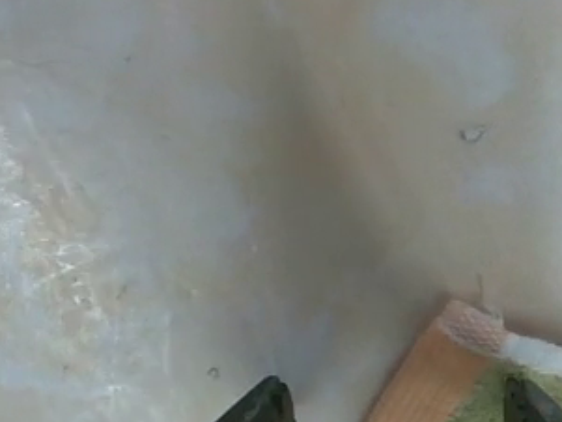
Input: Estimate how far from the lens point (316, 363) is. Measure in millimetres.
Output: 149 mm
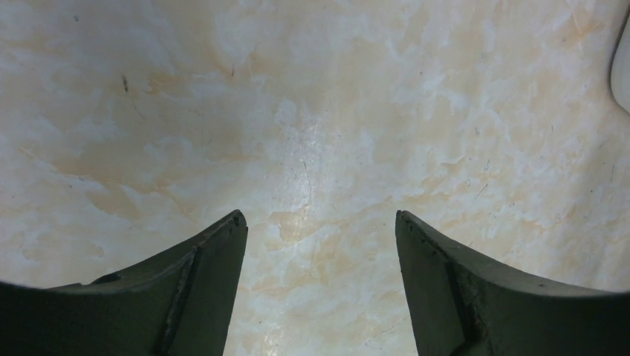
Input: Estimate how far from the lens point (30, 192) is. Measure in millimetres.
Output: 164 mm
